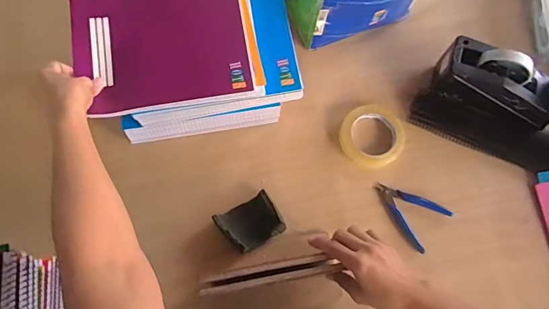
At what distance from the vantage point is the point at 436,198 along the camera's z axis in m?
0.674

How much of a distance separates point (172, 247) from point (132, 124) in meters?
0.202

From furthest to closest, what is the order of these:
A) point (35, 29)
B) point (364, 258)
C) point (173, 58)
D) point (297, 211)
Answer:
point (35, 29) → point (297, 211) → point (173, 58) → point (364, 258)

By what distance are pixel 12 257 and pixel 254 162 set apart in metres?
0.376

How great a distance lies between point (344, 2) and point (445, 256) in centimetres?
43.6

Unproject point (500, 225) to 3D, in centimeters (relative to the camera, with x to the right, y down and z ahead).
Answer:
(38.0, 11.9, 67.5)

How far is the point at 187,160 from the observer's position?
2.237 ft

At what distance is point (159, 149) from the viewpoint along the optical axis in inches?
26.83

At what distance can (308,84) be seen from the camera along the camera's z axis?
75.1cm

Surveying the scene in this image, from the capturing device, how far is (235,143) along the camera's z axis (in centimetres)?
70.1

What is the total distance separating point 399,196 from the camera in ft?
2.199

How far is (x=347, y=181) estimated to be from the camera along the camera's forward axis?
0.674 m

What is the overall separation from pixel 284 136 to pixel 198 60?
0.201 m

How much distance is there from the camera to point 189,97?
23.23 inches

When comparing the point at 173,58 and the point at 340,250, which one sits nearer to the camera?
the point at 340,250

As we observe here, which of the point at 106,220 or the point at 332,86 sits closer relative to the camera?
the point at 106,220

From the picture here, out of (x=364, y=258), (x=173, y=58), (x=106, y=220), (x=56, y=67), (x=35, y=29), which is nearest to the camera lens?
(x=106, y=220)

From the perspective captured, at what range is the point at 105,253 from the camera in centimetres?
33.7

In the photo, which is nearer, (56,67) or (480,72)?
(56,67)

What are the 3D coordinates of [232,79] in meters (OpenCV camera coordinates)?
(-0.061, -0.109, 0.586)

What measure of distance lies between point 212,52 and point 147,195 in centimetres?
24.8

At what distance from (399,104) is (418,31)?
16.9 centimetres

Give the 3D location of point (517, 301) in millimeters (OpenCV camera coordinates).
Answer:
(387, 234, 640)
